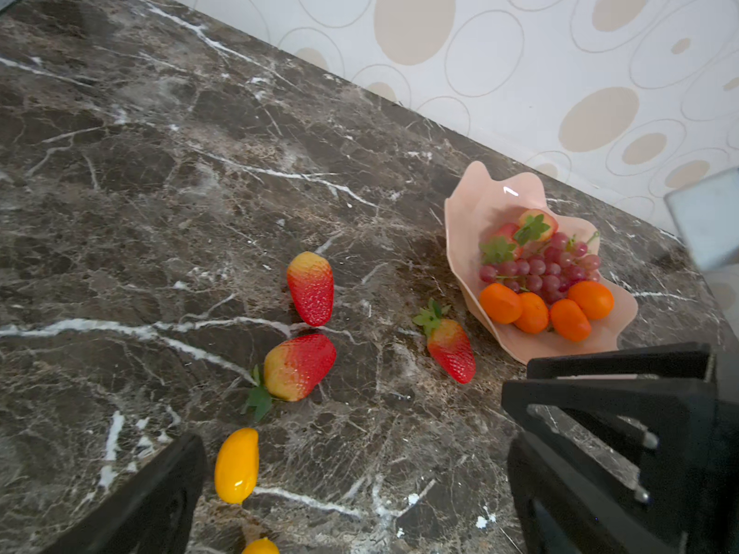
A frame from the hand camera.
> If this photo were cut into a left photo and a right photo, which one, right or left, would the fruit bowl near (482, 200) mostly be missing from?
left
> Suppose the loose strawberry near (453, 349) was accidentally set down in the outer strawberries's spot. To return it, should it go left or right in this view?
right
> Coming at the outer strawberries from the same side as the loose strawberry near (453, 349): is that the left or right in the camera image?
right
